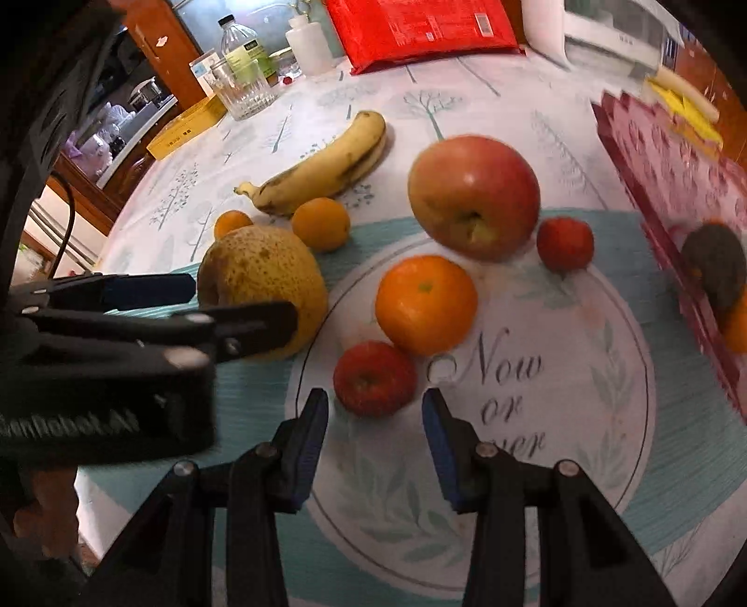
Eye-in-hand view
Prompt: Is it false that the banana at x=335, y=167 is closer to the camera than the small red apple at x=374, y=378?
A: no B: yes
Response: B

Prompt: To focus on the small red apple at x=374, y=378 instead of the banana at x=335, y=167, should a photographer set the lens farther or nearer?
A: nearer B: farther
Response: A

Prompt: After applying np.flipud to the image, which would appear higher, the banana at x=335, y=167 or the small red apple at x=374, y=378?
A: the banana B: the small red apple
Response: B

